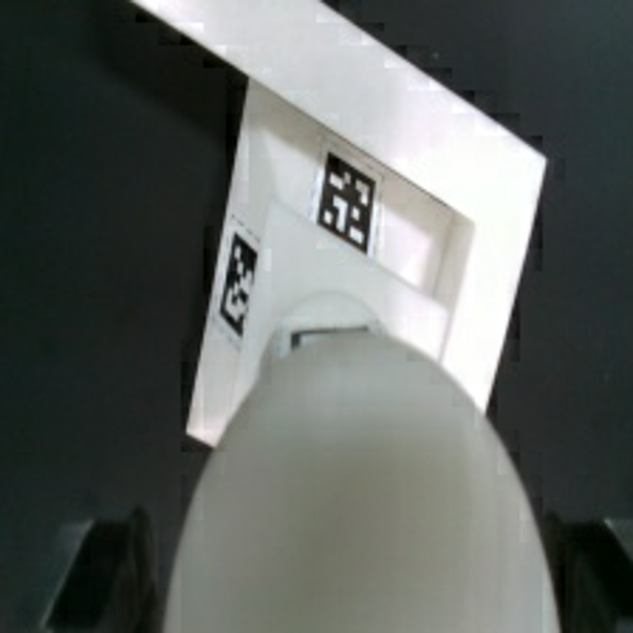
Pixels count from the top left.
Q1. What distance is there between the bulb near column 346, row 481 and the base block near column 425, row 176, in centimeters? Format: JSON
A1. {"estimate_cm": 11}

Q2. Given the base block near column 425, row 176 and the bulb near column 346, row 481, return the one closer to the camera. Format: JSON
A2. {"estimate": "bulb"}

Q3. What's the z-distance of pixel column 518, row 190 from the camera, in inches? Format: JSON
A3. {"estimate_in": 6}

